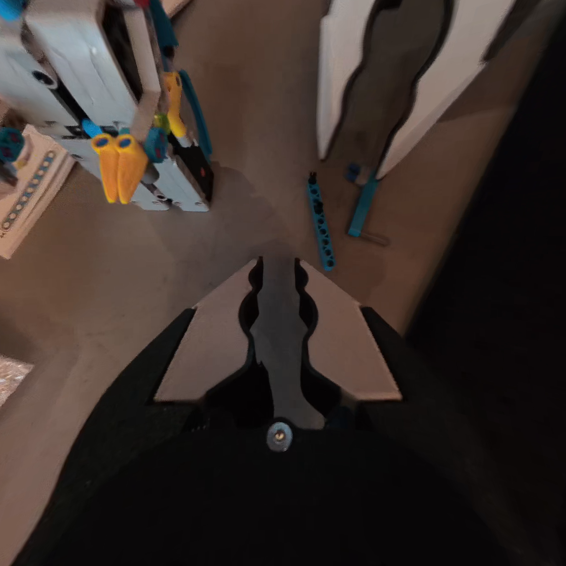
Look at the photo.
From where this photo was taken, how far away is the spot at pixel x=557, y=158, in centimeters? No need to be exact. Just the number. 16
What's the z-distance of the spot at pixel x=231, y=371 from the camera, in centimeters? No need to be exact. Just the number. 7
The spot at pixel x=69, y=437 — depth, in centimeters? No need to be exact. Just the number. 16
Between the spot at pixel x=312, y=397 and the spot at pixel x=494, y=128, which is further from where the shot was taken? spot at pixel x=494, y=128
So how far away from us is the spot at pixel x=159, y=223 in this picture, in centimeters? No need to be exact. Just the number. 19
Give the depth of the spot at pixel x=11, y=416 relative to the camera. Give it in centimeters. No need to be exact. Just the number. 16
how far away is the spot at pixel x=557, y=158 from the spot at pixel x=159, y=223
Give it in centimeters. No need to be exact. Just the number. 28
